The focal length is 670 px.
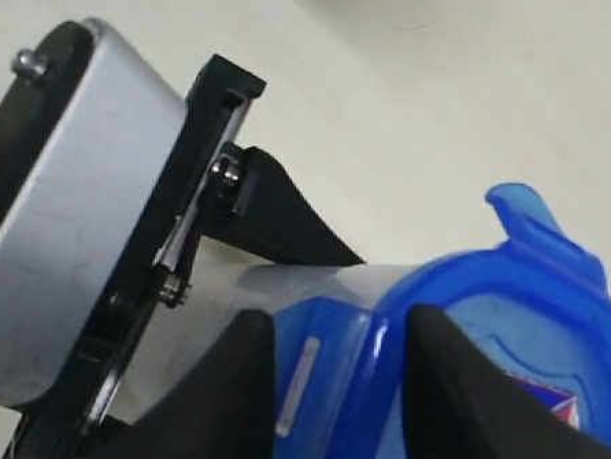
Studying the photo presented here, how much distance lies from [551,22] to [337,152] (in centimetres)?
12.2

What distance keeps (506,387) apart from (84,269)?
0.07 meters

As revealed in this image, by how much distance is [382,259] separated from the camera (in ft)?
0.96

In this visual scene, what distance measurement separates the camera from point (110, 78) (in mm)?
115

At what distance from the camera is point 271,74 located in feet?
0.96

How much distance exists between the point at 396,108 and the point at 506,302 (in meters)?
0.18

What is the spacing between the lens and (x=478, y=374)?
9.1 cm

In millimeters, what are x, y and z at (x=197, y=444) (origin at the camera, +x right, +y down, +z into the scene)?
(-12, 23, 74)

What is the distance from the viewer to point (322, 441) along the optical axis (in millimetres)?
114

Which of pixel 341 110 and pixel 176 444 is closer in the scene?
pixel 176 444

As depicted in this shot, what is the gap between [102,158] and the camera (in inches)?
4.55

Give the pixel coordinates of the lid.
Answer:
[521,354]

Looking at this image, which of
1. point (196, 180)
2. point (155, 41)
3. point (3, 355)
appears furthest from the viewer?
point (155, 41)

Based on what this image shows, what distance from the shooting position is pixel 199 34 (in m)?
0.29

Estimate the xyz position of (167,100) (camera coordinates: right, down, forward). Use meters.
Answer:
(-0.025, -0.024, 0.124)

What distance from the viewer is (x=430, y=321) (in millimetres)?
110

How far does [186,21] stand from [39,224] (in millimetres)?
200

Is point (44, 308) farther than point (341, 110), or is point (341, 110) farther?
point (341, 110)
